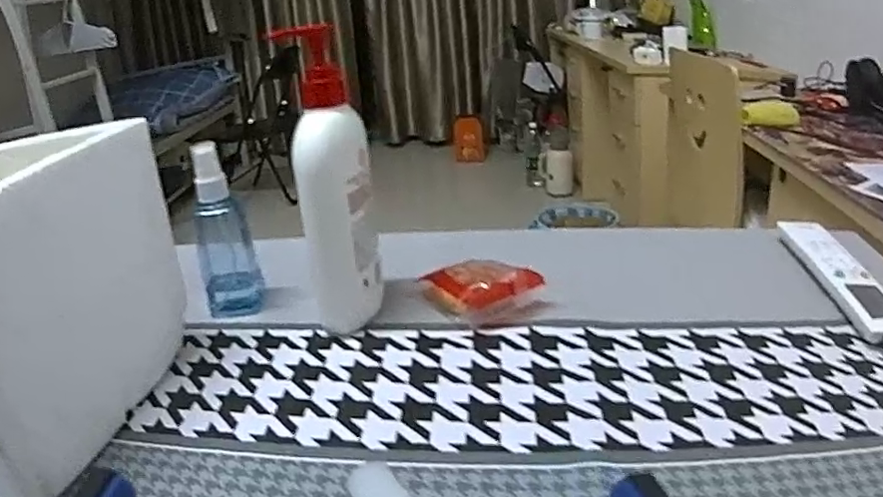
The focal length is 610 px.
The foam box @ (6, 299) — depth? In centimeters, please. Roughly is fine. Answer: 25cm
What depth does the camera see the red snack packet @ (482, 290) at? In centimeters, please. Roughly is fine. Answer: 39cm
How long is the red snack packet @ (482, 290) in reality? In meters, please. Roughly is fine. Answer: 0.08m
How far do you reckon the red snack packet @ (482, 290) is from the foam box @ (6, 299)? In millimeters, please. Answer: 281mm
